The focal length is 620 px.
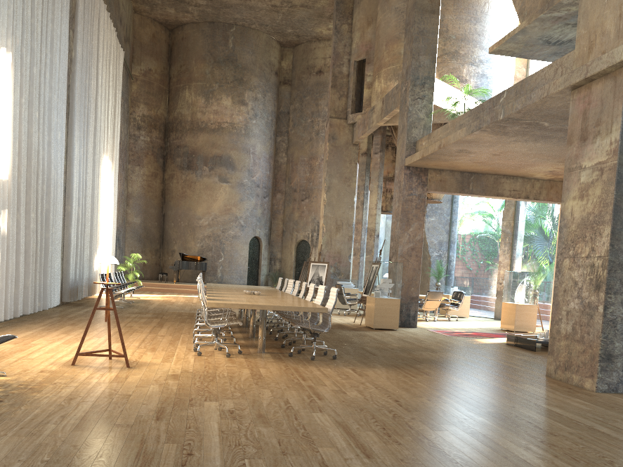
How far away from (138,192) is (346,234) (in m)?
10.6

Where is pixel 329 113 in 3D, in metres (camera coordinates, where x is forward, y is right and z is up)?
(21.97, 0.63, 4.09)

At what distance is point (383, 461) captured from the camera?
401 cm

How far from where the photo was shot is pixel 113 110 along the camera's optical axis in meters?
21.4

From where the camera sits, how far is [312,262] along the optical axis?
2015 centimetres

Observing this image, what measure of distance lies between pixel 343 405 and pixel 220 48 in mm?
24498

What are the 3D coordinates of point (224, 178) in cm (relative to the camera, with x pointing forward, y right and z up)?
(2761, -380, 235)

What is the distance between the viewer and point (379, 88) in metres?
19.5

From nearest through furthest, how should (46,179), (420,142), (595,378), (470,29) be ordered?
(595,378), (46,179), (420,142), (470,29)

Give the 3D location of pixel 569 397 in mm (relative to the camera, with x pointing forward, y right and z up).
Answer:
(6749, 2921, -1844)

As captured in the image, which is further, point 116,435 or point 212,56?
point 212,56

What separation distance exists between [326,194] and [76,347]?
14198 mm

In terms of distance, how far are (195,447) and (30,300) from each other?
30.1 ft

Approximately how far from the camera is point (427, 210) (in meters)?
21.8

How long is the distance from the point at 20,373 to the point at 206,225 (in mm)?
21218

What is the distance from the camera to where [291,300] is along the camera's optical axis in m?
9.70

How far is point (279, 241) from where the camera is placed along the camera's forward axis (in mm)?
29865

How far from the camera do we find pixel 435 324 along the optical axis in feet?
54.1

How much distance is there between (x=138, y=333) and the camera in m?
10.3

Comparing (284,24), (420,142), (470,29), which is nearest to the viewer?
(420,142)

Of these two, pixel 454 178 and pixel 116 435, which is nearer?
pixel 116 435

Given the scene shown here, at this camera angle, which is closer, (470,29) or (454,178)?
(454,178)

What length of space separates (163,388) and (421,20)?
11969 mm
